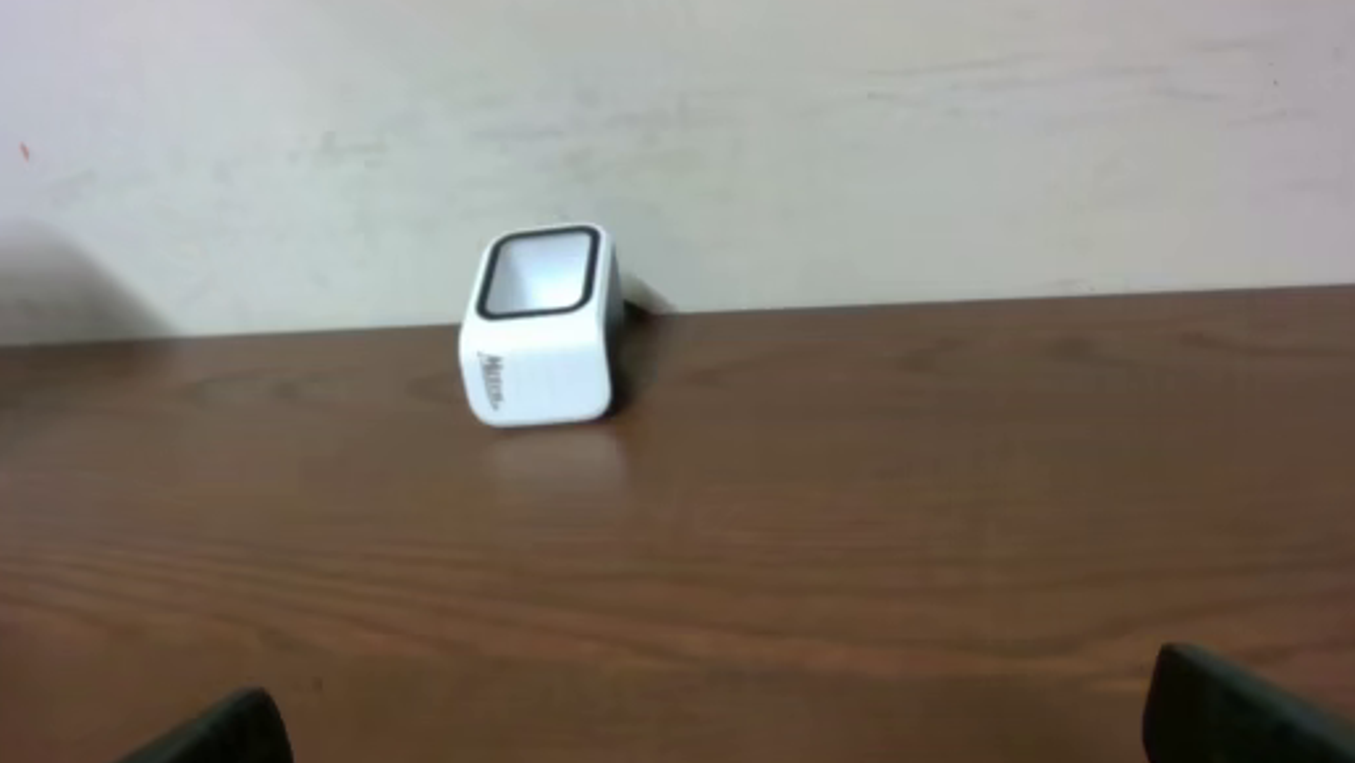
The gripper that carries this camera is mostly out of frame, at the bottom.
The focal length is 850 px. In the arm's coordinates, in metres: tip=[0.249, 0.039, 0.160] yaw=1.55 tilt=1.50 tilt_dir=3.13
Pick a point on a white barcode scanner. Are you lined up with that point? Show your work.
White barcode scanner: pixel (546, 308)
Going straight down, the gripper lands: below the image
Gap right in the image ≈ -0.101 m
Gap up in the image ≈ 0.407 m
Image right, in the arm's axes = (cos(yaw), sin(yaw)) = (cos(1.55), sin(1.55)) = (0.021, 1.000)
Image up, in the arm's axes = (-sin(yaw), cos(yaw)) = (-1.000, 0.021)
Move = gap right × image right + gap up × image up = -0.101 × (0.021, 1.000) + 0.407 × (-1.000, 0.021) = (-0.409, -0.092) m
Target = tip + move = (0.249, 0.039) + (-0.409, -0.092) = (-0.160, -0.053) m
Distance to move = √((-0.409)² + (-0.092)²) = 0.419 m
Lined up (within 0.02 m)? 0.419 ≥ 0.02, so no
